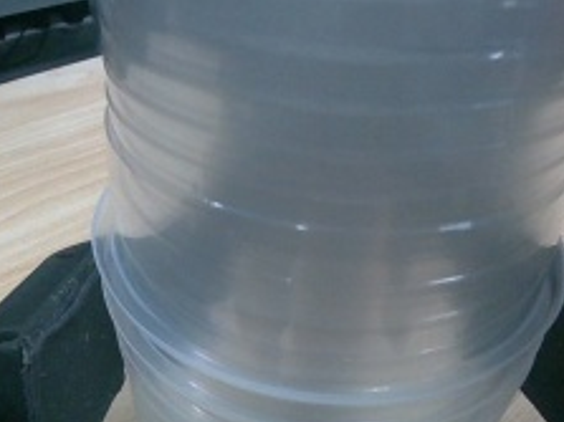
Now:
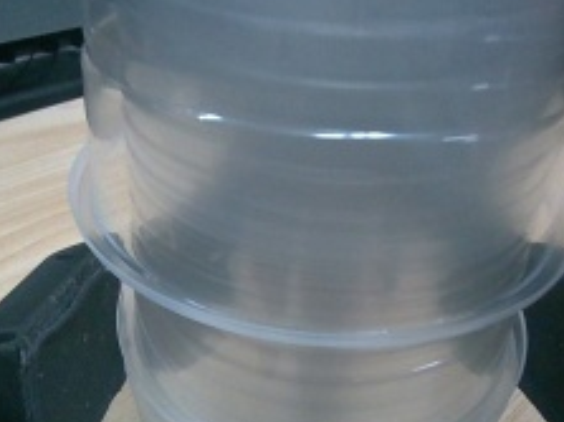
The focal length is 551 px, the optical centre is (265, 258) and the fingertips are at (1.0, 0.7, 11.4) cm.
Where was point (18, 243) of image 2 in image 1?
[2, 213]
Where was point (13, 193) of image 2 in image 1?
out of view
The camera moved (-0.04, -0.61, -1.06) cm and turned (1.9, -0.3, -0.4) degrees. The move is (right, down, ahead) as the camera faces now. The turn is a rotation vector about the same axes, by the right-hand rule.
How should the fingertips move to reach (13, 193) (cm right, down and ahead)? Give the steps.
Match in image 1: out of view, so can't triangulate
Estimated depth ≈ 29.3 cm
Right of the camera = (x − centre x) × depth / focal length = (13 − 265) × 29.3 / 551 = -13.4 cm
Down from the camera = (y − centre y) × depth / focal length = (193 − 258) × 29.3 / 551 = -3.5 cm
From the fingertips = (right, down, depth) − fingertips = (-13.4, -3.5, 29.3) − (1.0, 0.7, 11.4) = (-14.4, -4.2, 17.9) cm
If I closed now, would that point be between the fingertips? no
